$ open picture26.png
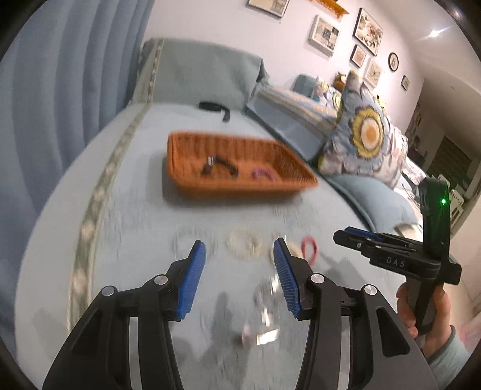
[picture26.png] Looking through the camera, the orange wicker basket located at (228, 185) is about 27.0 cm away.
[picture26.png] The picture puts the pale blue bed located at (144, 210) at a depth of 26.1 cm.
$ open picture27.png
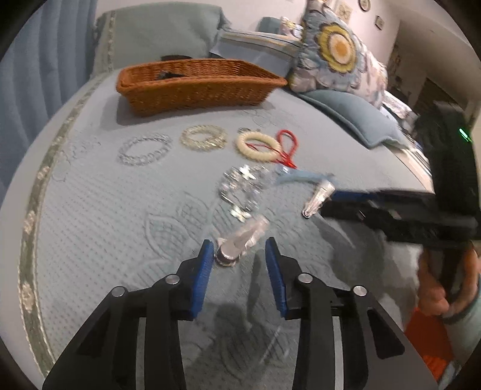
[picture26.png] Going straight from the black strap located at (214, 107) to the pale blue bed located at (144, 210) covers 88.7 cm.
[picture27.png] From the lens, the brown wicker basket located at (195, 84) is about 21.4 cm away.
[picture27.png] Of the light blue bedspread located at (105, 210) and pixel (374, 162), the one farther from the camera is pixel (374, 162).
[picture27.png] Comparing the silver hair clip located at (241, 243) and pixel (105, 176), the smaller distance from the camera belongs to the silver hair clip located at (241, 243).
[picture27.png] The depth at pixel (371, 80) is 47.9 cm.
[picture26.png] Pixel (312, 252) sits 28.4 cm from the camera.
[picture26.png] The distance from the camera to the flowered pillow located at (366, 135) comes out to 47.1 cm.
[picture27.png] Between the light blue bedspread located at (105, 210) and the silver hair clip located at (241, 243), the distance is 11.8 cm.
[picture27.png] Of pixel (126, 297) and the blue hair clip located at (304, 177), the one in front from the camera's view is pixel (126, 297).
